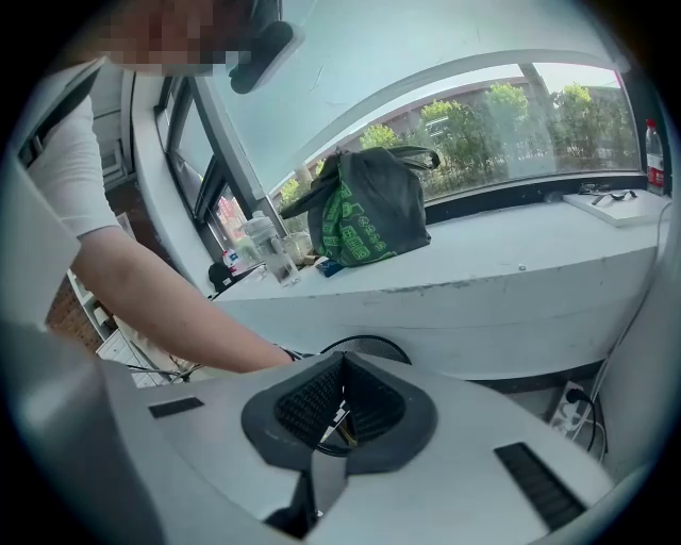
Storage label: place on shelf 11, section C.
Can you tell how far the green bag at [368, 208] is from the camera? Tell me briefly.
Along the camera's viewing axis, the green bag at [368, 208] is 0.328 m out.

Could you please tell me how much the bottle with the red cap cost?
Sorry, the photo can't show that.

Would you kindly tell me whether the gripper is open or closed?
It looks closed, as the two black jaws appear to meet at their far ends.

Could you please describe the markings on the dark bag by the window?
It has bright green printed lettering and shapes on it.

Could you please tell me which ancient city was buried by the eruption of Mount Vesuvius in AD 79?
The Roman city of Pompeii was buried by that eruption.

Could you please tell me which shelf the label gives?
Shelf 11.

